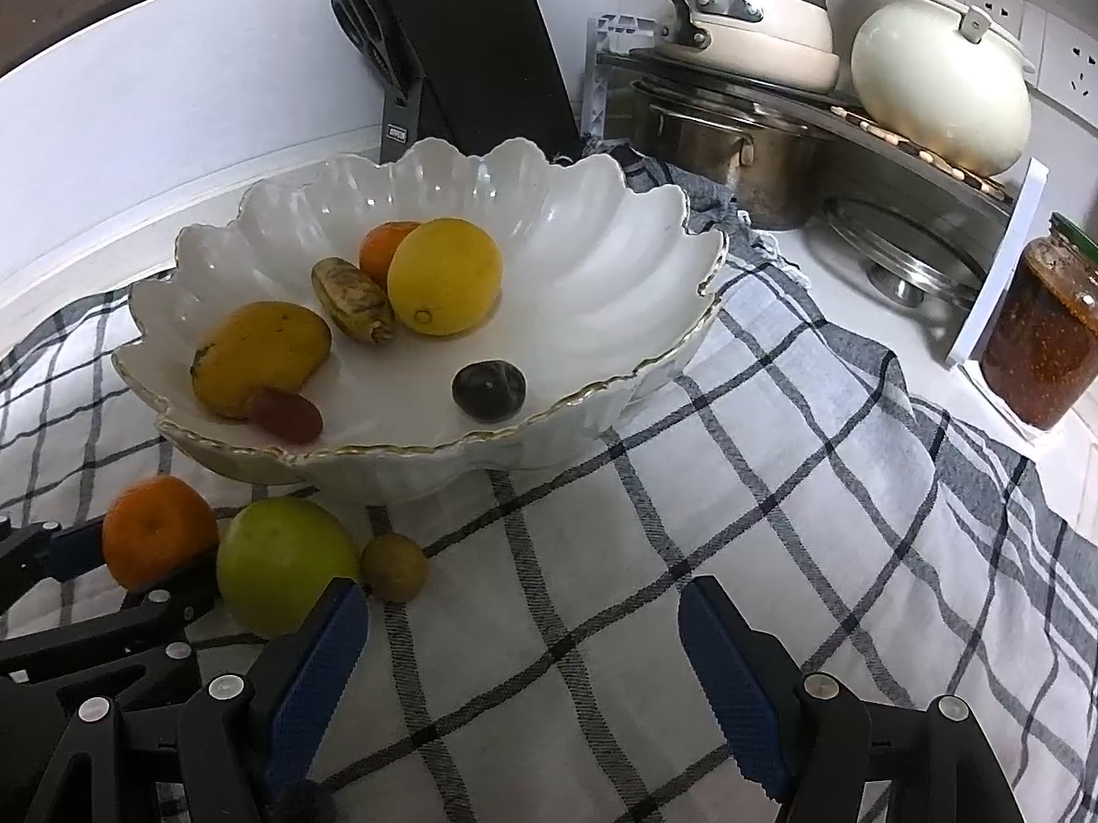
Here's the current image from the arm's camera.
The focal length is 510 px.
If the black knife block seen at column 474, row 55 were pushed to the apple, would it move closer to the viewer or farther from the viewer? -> closer
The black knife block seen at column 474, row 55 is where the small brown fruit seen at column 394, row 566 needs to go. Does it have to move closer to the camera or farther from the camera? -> farther
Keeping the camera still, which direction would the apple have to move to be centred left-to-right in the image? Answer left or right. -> right
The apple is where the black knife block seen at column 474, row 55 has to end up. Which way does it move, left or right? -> left
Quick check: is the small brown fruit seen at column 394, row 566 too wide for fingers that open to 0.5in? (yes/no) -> yes
